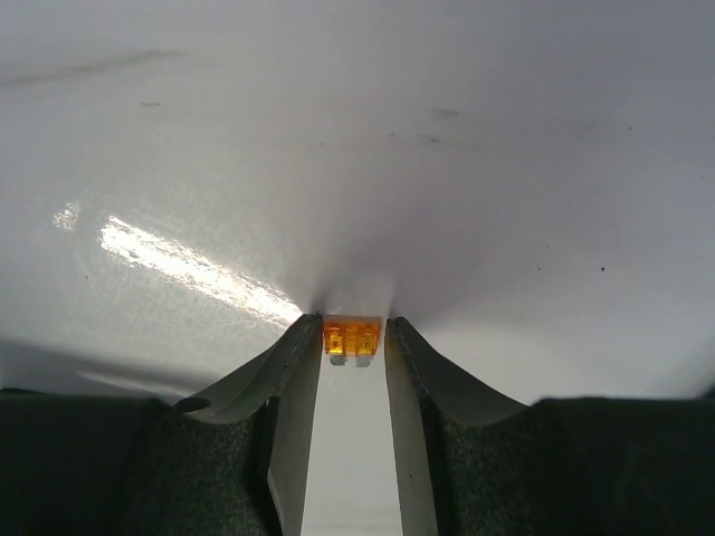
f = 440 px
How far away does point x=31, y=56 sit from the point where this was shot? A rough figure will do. Point x=31, y=56 sits about 0.11 m away.
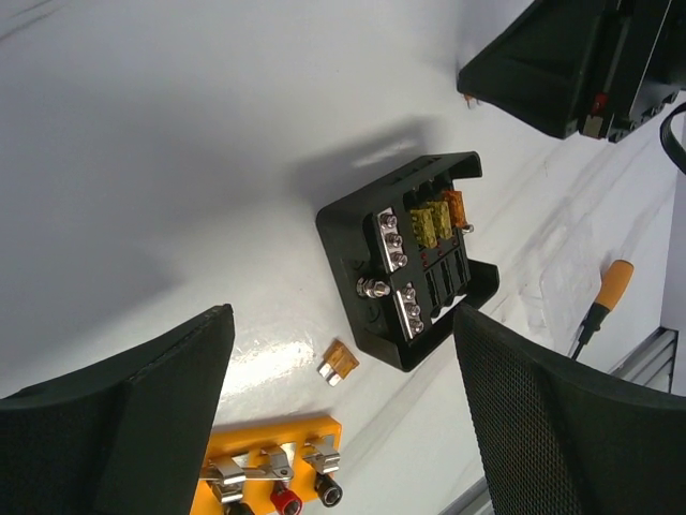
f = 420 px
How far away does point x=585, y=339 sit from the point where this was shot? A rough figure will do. Point x=585, y=339 sits about 0.40 m away.
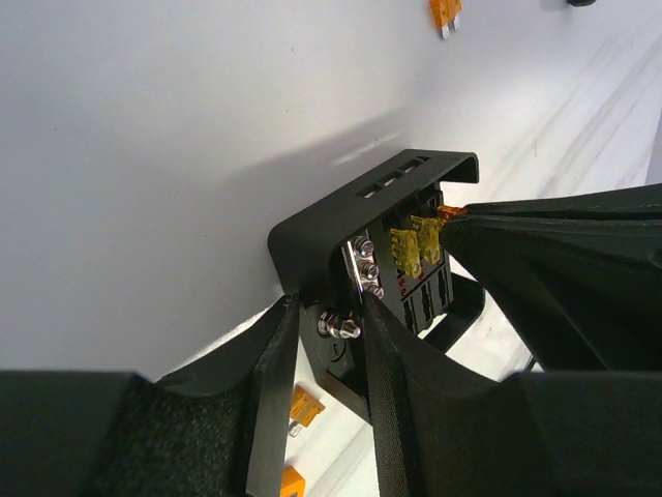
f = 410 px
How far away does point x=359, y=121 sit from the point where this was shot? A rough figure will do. Point x=359, y=121 sits about 0.16 m away.
